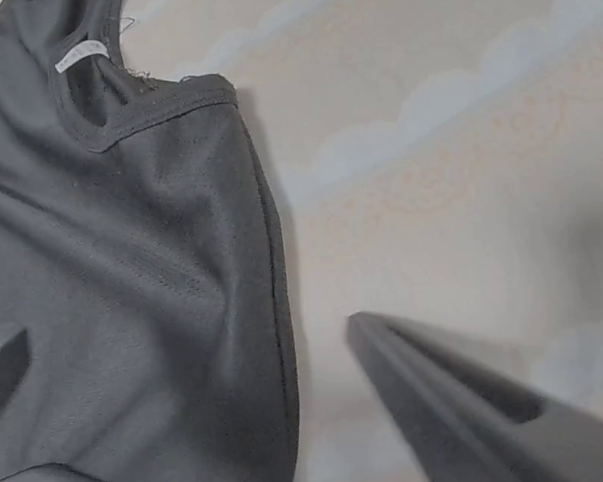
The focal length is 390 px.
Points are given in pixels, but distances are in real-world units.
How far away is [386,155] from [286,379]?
68 millimetres

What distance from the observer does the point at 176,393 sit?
11.7 cm

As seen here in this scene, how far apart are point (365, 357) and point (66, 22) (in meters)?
0.274

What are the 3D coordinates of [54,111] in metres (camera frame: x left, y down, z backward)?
(0.137, -0.069, -0.181)

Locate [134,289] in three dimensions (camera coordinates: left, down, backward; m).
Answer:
(0.057, 0.019, -0.131)

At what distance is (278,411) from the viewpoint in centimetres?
10.5

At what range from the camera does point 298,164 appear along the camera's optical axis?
0.413 ft

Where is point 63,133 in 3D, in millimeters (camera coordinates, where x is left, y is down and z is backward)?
(123, -52, -172)

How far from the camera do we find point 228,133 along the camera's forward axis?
0.119m

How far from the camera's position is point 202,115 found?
123mm

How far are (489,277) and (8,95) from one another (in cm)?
30.2

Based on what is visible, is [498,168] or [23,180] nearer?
[498,168]

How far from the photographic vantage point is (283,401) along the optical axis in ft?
0.347

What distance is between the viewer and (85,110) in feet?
0.536

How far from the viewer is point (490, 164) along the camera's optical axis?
0.105 metres

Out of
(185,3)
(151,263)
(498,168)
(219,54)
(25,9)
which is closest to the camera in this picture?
(498,168)

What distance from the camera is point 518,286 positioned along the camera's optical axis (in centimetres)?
9.7

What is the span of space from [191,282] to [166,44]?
124 millimetres

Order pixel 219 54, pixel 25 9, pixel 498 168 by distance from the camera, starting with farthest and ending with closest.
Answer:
pixel 25 9 > pixel 219 54 > pixel 498 168

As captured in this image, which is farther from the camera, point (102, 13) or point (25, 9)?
point (25, 9)

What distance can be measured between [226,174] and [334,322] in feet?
0.169
